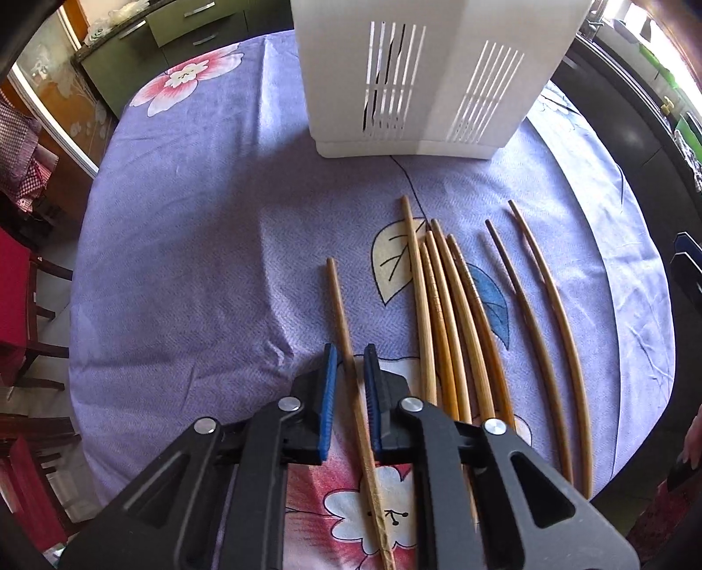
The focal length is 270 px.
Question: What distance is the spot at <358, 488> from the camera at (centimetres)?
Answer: Approximately 11.1 cm.

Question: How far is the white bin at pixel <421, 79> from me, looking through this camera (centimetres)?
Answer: Approximately 10.0 cm.

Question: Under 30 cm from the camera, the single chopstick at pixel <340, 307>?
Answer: Yes.

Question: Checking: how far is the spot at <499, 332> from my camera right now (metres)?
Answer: Approximately 0.134 m.

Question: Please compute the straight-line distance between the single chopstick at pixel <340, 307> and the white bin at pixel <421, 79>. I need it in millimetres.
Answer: Approximately 123 mm.

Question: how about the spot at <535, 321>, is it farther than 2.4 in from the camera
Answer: Yes.

